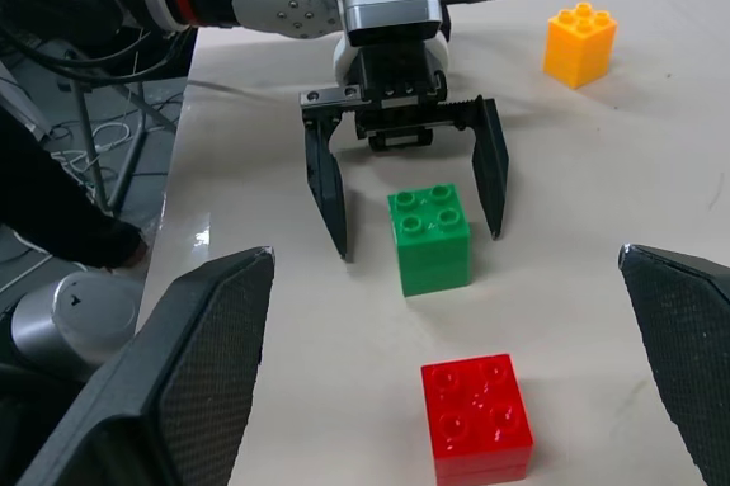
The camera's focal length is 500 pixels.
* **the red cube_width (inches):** 1.3
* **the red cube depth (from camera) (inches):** 6.3
